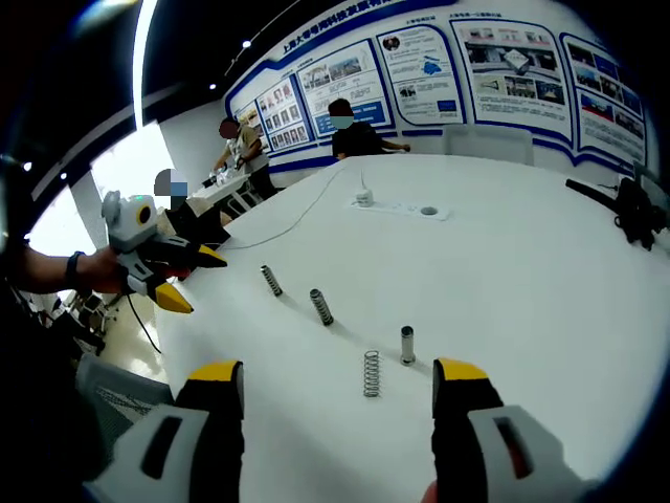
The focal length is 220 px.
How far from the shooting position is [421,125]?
68.91 inches

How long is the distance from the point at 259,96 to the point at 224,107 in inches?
63.11

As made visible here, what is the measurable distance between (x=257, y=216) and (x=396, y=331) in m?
0.665

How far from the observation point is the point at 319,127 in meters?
2.544

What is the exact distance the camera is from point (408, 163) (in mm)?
808

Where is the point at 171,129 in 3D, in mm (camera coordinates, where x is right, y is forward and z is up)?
(-3412, 2888, 2646)

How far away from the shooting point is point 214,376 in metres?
0.081

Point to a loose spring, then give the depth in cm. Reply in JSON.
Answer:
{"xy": [371, 372], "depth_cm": 21.4}

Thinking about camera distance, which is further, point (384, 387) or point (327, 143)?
point (327, 143)

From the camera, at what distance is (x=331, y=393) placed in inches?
8.04

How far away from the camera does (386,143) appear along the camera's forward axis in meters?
1.883

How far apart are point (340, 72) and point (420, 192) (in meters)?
2.307

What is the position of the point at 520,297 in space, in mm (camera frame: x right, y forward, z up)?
(244, 219, -50)

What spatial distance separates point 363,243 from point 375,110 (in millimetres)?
2206

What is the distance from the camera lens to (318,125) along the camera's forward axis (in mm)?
2538

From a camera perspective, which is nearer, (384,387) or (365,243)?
(384,387)

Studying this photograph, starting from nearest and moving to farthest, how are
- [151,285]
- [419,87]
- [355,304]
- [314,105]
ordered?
[151,285] < [355,304] < [419,87] < [314,105]

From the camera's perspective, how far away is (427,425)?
0.487 ft
